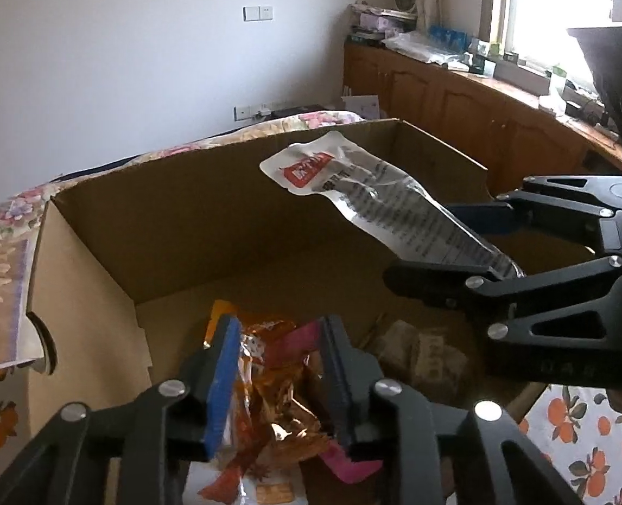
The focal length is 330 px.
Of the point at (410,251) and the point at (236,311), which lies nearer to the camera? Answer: the point at (410,251)
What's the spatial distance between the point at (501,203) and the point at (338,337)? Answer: 0.116 m
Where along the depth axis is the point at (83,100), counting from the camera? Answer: 1.283 m
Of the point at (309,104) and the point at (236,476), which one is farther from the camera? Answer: the point at (309,104)
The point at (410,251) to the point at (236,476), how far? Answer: 0.158 m
